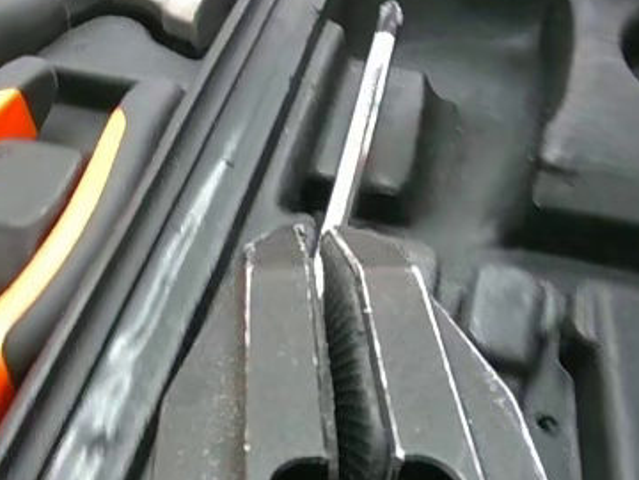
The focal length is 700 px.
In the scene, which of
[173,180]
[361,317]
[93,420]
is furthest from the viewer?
[173,180]

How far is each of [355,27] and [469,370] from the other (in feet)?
0.47

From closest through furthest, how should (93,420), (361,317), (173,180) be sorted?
(361,317) → (93,420) → (173,180)

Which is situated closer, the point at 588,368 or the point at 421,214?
the point at 588,368

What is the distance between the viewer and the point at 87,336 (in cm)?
10.2

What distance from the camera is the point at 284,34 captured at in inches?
6.50

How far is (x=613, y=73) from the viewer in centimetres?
16.3

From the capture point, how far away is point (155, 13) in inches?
7.24

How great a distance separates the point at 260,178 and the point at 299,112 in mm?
23

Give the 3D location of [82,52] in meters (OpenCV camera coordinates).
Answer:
(-0.061, -0.048, 0.177)

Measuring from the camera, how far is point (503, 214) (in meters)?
0.15

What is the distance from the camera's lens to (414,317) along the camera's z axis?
70 mm

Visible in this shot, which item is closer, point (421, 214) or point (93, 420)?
point (93, 420)

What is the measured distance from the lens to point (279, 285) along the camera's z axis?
74 mm

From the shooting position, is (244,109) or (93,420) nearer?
(93,420)

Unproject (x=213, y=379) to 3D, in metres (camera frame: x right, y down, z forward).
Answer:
(-0.010, 0.013, 0.064)

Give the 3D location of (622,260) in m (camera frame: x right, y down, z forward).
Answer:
(0.063, 0.004, 0.146)

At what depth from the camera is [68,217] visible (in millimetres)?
123

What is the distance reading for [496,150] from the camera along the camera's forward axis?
0.17m

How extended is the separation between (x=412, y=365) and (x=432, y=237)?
0.296 ft

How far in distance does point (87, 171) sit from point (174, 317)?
4.2 centimetres

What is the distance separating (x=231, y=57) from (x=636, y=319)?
0.331ft
